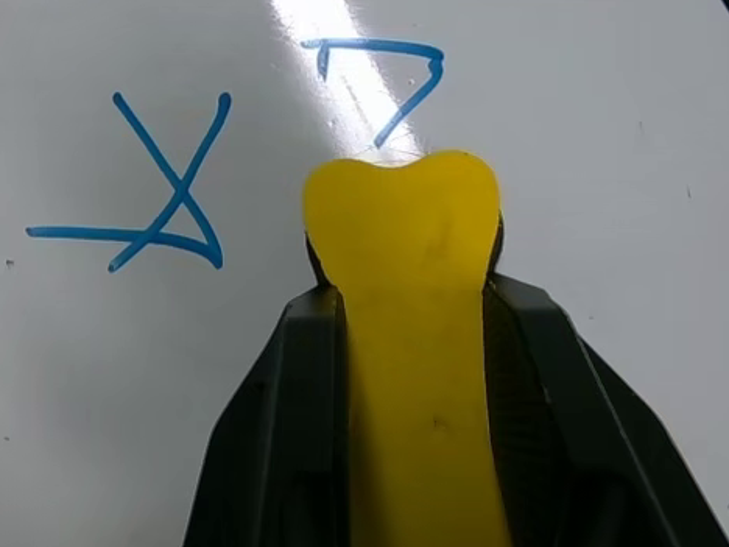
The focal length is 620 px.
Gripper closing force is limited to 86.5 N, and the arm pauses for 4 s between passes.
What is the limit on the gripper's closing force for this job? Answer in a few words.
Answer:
86.5 N
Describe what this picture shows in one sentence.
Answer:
A dark gripper holds a yellow object with a notched, rounded end over a shiny white board marked with blue pen lines.
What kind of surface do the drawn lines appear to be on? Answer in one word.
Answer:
Whiteboard
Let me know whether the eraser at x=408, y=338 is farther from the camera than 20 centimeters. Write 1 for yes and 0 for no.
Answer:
0
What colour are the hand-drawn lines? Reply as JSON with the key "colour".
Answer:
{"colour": "blue"}
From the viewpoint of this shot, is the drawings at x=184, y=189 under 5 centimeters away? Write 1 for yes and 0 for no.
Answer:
0
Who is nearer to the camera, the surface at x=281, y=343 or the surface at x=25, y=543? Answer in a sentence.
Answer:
Weighing the surface at x=281, y=343 against the surface at x=25, y=543 for camera distance, the nearer is the surface at x=281, y=343.
